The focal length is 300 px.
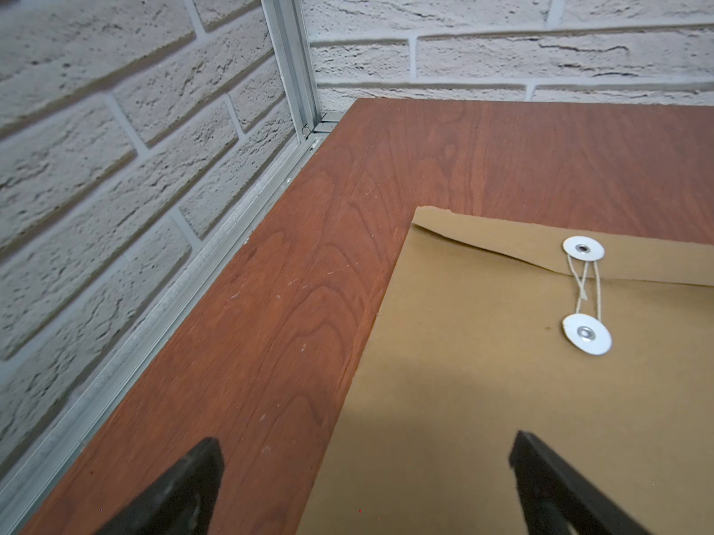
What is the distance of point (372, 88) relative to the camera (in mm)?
423

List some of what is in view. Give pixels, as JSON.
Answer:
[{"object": "string", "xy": [598, 292]}]

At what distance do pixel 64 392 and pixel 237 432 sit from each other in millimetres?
141

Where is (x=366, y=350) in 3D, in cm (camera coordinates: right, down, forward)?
(0.6, 4.7, 17.9)

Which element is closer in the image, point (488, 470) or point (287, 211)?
point (488, 470)

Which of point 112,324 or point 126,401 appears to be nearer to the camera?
point 126,401

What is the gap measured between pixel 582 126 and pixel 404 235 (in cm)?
24.2

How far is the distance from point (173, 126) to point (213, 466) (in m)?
0.256

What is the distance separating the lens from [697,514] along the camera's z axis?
0.110 metres

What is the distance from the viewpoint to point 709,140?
0.870ft

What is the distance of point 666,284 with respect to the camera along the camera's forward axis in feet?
0.575

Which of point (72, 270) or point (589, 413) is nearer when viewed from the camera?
point (589, 413)

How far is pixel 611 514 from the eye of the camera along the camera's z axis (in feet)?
0.195

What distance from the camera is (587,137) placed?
0.970ft

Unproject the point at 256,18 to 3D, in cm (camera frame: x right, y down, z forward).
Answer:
(-10.4, -24.4, 32.8)

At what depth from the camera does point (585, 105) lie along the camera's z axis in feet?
1.107

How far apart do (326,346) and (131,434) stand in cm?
11.8

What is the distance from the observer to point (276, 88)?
1.213 ft
